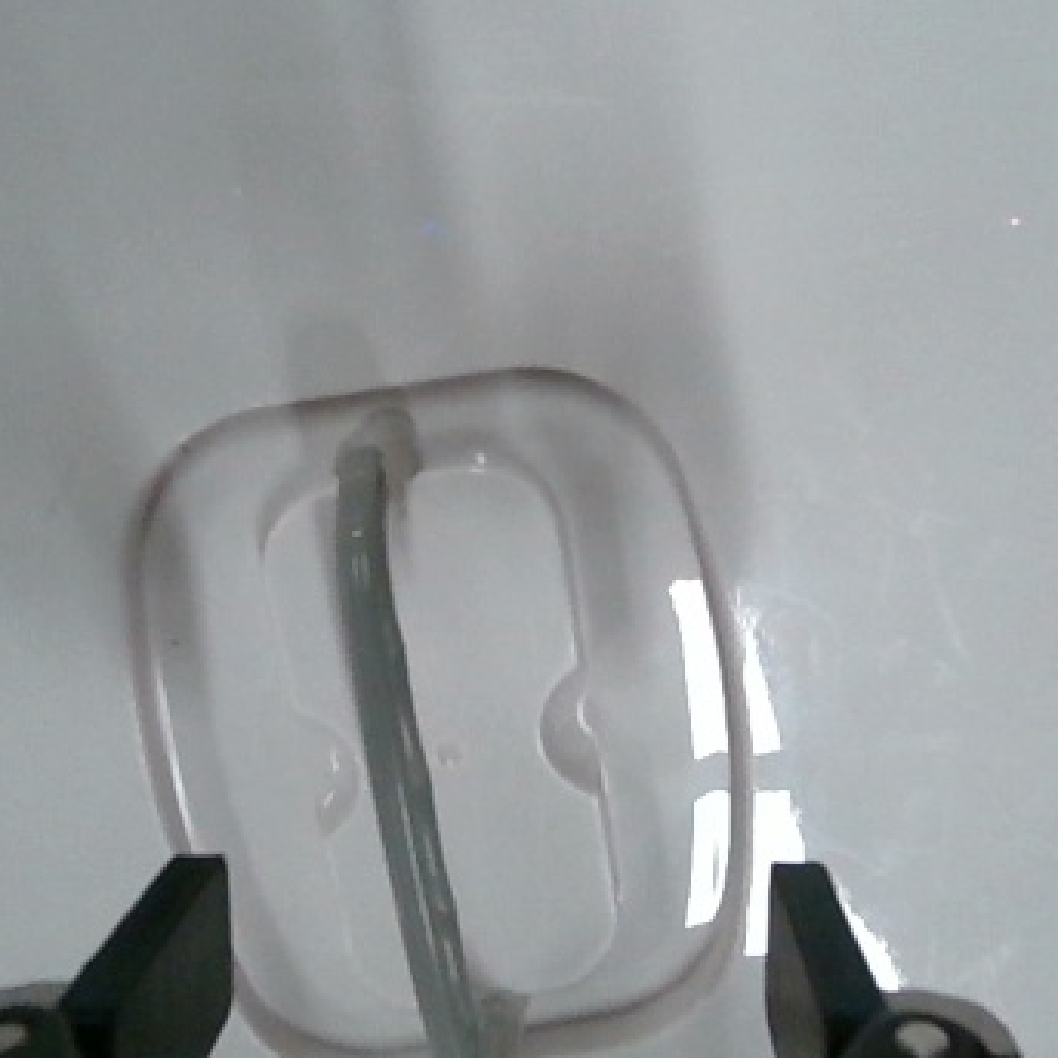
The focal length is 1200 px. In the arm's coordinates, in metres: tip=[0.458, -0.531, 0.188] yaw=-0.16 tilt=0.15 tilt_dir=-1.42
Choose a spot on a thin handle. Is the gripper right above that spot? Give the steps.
Thin handle: at (470, 1028)
Where the gripper would land: (499, 811)
Offset right in the image: about -0.007 m
Offset up in the image: about -0.039 m
Image right, in the arm's axes = (cos(yaw), sin(yaw)) = (cos(-0.16), sin(-0.16)) = (0.987, -0.159)
Image up, in the arm's axes = (-sin(yaw), cos(yaw)) = (0.159, 0.987)
Move = offset right * image right + offset up * image up = -0.007 * (0.987, -0.159) + (-0.039) * (0.159, 0.987) = (-0.013, -0.037) m
New position = tip + move = (0.458, -0.531) + (-0.013, -0.037) = (0.445, -0.568) m
Length of the move = sqrt((-0.013)^2 + (-0.037)^2) = 0.039 m
Lined up (within 0.02 m)? 0.039 >= 0.02, so no
